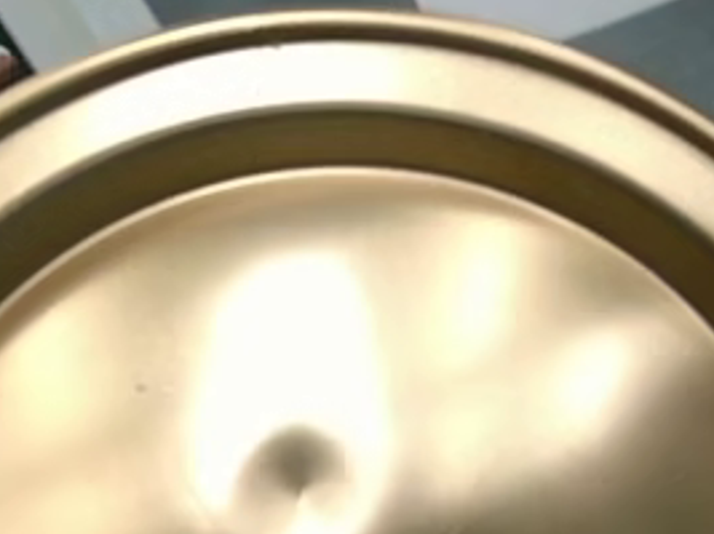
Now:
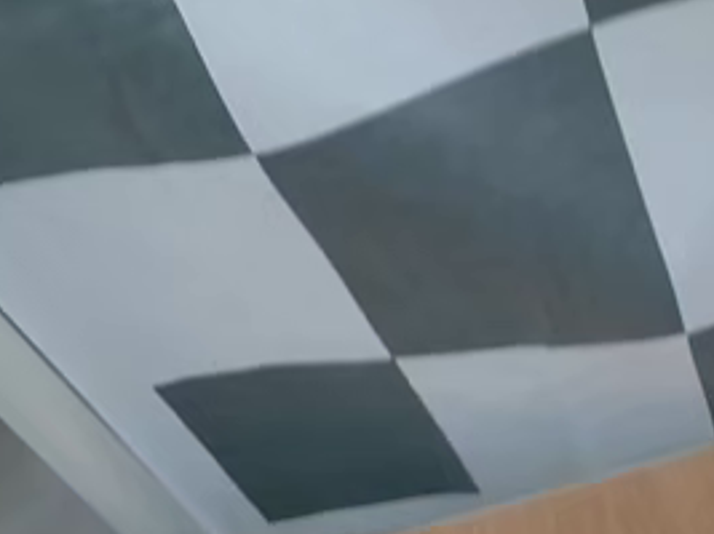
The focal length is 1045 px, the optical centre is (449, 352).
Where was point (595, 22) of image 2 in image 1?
out of view
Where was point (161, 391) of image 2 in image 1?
hidden
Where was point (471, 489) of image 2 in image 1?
hidden
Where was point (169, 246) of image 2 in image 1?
hidden
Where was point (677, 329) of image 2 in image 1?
out of view
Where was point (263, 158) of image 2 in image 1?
hidden
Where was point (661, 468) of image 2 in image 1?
out of view
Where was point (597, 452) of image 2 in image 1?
out of view
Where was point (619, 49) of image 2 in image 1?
out of view
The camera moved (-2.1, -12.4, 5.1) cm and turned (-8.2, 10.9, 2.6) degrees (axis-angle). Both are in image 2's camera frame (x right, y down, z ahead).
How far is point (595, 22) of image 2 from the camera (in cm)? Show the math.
Match in image 1: out of view, so can't triangulate
Estimated depth ≈ 43.2 cm
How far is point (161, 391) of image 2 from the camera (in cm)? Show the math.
Match in image 1: hidden, so can't triangulate
Estimated depth ≈ 59.8 cm
